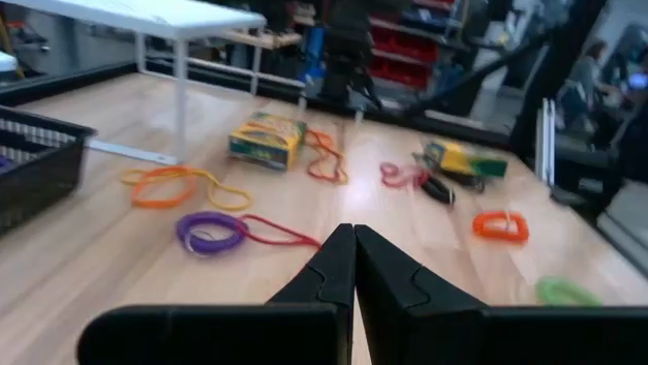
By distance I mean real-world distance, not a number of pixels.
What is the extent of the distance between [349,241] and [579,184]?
2.395 feet

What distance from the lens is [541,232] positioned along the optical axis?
15.17 inches

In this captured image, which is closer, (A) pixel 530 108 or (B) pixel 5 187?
(B) pixel 5 187

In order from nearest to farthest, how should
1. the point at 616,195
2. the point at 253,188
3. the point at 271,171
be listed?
the point at 253,188
the point at 271,171
the point at 616,195

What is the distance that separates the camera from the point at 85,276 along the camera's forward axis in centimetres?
21.1

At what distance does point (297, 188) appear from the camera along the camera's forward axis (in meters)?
0.362

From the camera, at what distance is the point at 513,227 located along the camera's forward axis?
369 mm

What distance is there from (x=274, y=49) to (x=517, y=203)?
1.732m

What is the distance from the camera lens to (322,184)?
0.381m

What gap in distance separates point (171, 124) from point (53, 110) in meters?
0.137

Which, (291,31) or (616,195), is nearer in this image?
(616,195)

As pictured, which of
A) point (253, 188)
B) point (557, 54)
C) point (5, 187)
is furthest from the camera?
point (557, 54)

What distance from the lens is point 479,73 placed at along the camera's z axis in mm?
589

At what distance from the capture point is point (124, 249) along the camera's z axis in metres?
0.236

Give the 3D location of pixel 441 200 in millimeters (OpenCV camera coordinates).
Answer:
(142, 21, 402)

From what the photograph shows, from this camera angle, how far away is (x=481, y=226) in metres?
0.353

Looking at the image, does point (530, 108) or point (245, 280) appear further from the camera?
point (530, 108)

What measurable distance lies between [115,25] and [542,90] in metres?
0.635

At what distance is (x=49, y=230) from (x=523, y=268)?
0.398 metres

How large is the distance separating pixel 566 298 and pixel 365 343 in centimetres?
19.9

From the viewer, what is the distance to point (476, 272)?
11.64 inches

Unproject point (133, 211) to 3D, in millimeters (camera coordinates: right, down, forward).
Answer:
(-158, 24, 276)

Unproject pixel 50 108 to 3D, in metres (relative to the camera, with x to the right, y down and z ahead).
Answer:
(-0.340, -0.093, 0.412)
